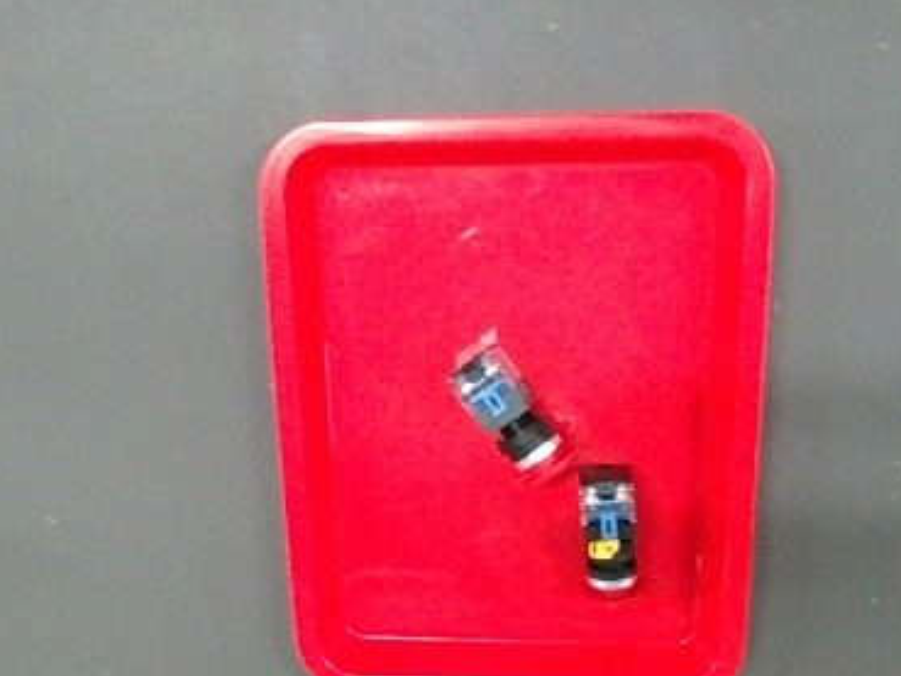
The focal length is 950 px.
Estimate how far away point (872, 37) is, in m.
0.48
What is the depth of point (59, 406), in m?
0.57
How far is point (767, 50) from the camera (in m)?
0.48
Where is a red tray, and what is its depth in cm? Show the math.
Pixel: (594, 237)
Edges: (279, 406), (760, 406)
Size in pixels = 760 - 279 = 481 px
Actual size ≈ 26.4 cm
Distance from the camera = focal length × actual size / size in pixels = 950 × 26.4 / 481 = 52.1 cm
